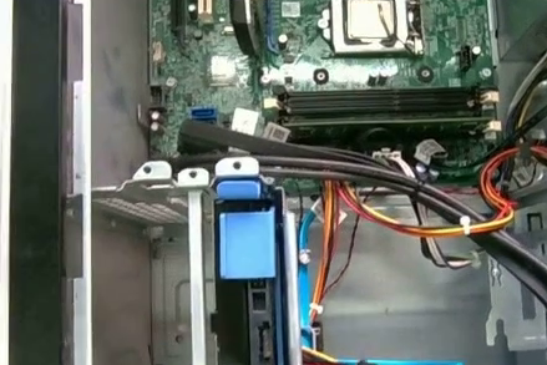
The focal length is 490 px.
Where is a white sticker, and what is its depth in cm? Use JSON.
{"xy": [290, 8], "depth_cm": 35.2}
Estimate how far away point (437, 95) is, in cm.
34.4
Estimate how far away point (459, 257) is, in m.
0.315
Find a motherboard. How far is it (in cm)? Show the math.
Location: (333, 35)
Edges: (150, 43), (491, 43)
Span in the image = 491 - 150 = 341 px
Actual span ~ 24.4 cm
Depth = focal length * actual span / span in the image = 490 * 24.4 / 341 = 35.1 cm
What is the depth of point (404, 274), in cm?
35.4
